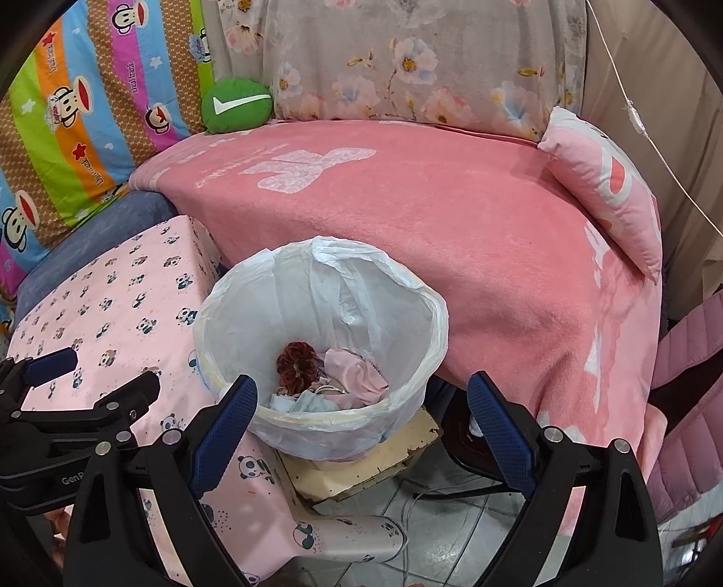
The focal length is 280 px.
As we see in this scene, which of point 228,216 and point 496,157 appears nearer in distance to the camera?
point 228,216

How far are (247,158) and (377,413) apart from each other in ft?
2.251

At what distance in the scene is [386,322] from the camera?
36.9 cm

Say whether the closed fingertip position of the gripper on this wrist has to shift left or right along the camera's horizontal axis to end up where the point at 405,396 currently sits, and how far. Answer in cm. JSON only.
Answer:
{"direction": "right", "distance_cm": 3.0}

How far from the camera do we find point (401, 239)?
0.328 metres

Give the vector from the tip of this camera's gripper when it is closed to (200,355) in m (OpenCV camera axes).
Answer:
(-0.144, 0.008, 0.086)

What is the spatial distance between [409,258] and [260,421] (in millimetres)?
235

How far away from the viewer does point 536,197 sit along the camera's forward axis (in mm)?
397

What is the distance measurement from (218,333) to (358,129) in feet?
2.456

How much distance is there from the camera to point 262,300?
0.342 m

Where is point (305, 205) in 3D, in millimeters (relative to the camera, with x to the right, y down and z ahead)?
(-85, -145, 389)

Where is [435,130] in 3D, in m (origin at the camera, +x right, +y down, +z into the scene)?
(0.213, -0.510, 0.690)

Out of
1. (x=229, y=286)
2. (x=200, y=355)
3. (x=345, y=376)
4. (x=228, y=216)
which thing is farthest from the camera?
(x=228, y=216)

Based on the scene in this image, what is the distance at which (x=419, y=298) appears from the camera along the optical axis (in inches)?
11.74

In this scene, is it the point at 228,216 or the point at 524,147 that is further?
the point at 524,147

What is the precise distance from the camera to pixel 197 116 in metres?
0.915

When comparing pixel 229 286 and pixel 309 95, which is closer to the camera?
pixel 229 286

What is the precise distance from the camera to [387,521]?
0.282 m

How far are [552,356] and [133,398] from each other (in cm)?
36.1

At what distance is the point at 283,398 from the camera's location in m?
0.370

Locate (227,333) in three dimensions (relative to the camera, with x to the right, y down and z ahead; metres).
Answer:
(-0.153, 0.034, 0.290)

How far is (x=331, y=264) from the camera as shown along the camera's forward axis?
35.0cm

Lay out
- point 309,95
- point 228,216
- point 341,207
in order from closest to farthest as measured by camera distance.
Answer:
point 341,207 < point 228,216 < point 309,95

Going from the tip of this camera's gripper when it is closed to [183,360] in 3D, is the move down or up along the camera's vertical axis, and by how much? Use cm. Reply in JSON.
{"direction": "down", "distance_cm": 2.3}

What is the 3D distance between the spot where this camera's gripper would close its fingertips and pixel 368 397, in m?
0.296

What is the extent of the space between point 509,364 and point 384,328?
6.69 inches

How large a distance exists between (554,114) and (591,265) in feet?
1.599
